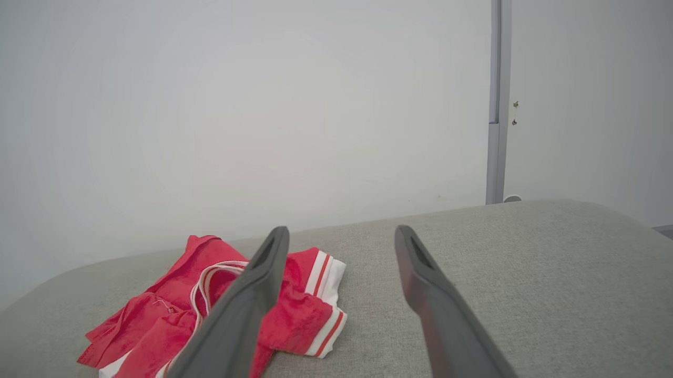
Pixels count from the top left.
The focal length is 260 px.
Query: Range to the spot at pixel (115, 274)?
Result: Roughly 47.5 cm from the viewpoint.
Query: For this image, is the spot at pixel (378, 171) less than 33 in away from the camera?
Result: yes
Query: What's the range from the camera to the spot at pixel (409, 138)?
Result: The spot at pixel (409, 138) sits about 53.6 cm away.
